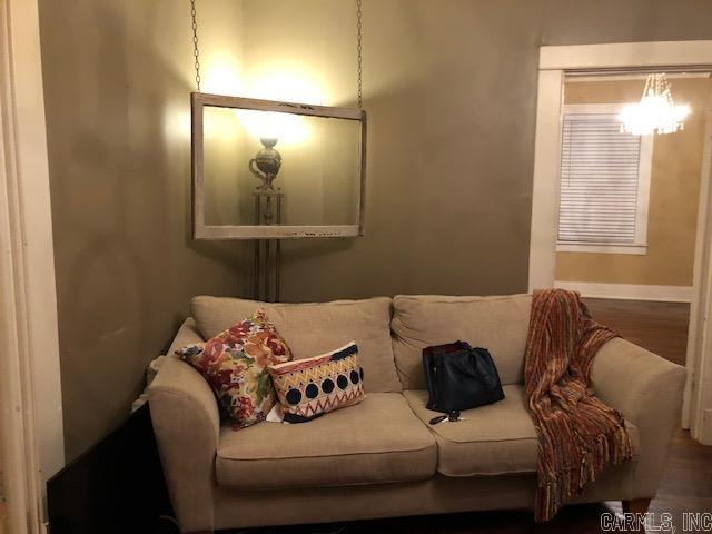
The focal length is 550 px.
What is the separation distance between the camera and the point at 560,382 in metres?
2.44

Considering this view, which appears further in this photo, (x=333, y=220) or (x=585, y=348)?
(x=333, y=220)

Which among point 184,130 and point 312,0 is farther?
point 312,0

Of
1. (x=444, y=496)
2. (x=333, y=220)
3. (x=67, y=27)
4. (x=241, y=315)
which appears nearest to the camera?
(x=67, y=27)

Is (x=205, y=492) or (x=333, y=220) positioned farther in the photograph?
(x=333, y=220)

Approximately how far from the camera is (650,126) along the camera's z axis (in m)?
5.76

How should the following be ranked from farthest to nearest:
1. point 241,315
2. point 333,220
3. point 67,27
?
point 333,220 → point 241,315 → point 67,27

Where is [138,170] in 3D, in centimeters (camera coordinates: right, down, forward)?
(-86, -38, 220)

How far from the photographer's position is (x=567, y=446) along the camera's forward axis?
2.03 m

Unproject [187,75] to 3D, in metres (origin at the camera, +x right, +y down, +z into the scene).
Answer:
(-0.78, -0.89, 2.58)

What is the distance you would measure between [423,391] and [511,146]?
148 cm

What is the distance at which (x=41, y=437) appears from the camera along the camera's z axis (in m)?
1.69

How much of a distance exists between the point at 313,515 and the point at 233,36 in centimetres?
243

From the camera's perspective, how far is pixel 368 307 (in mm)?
2652

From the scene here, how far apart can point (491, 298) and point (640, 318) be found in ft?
12.6

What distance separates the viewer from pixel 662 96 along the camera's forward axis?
5.64 meters

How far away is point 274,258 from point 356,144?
82 cm

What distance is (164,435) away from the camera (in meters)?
1.84

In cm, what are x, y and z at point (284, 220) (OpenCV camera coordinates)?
(-40, -26, 307)

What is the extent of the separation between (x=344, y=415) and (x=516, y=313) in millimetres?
1008

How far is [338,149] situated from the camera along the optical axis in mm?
3018

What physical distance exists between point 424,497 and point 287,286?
1557 mm

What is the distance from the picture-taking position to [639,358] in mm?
2240
